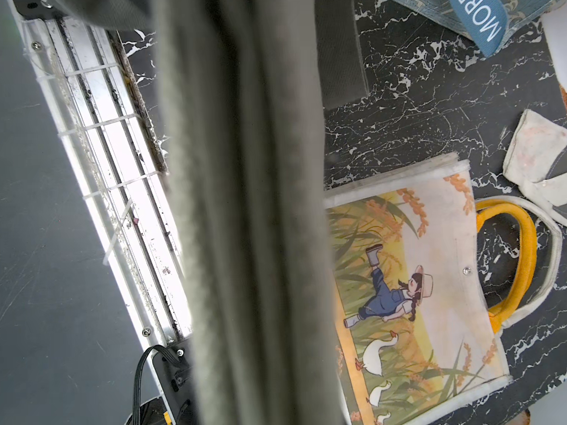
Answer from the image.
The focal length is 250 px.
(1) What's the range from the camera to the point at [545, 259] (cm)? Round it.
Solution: 42 cm
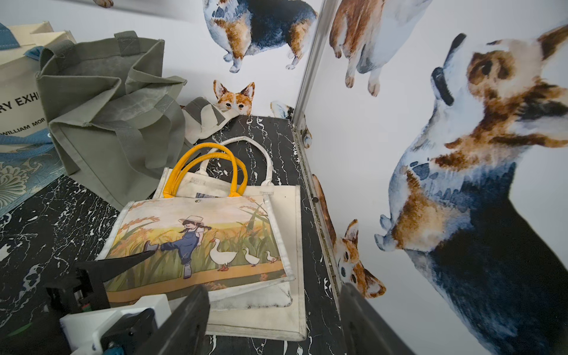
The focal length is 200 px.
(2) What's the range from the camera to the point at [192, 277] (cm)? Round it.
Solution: 29 cm
